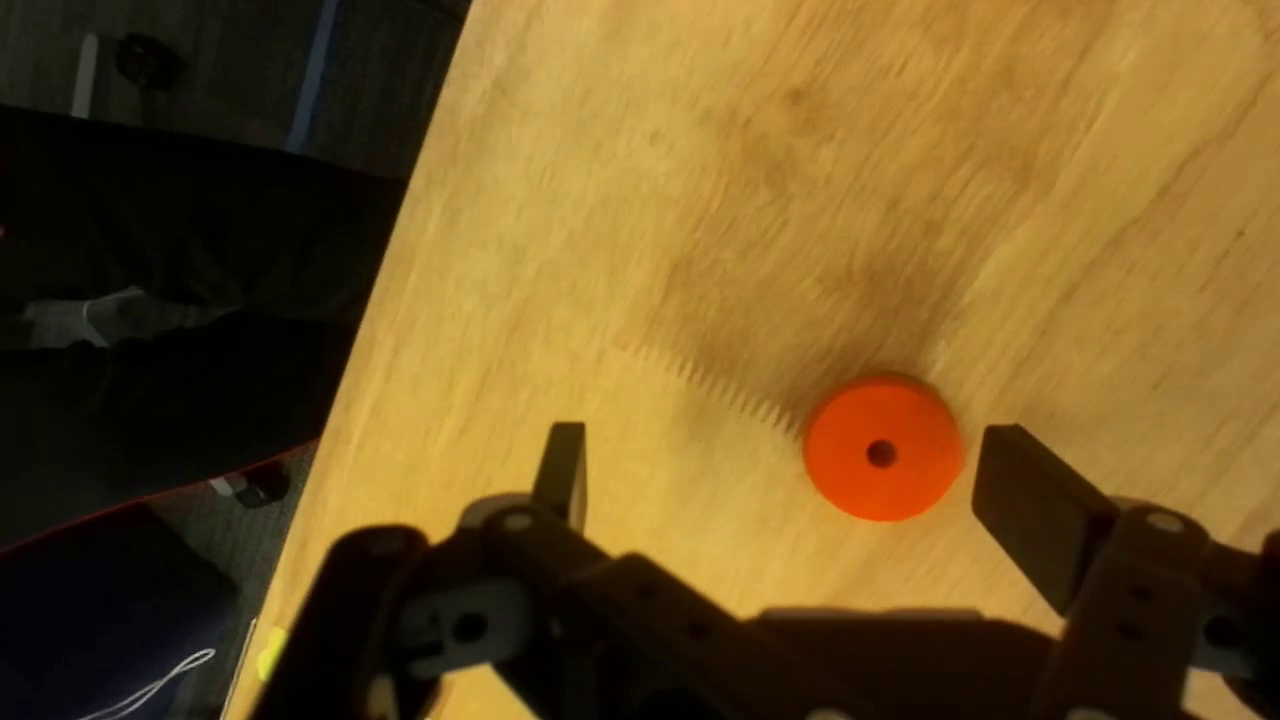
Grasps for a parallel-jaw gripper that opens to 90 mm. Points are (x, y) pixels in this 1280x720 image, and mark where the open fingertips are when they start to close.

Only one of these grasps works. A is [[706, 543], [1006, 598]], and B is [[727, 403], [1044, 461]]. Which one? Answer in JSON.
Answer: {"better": "B", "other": "misses"}

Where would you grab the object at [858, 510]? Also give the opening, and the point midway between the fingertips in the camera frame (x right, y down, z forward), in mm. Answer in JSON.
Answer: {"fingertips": [[762, 457], [1003, 422]], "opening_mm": 58, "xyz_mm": [59, 19, 184]}

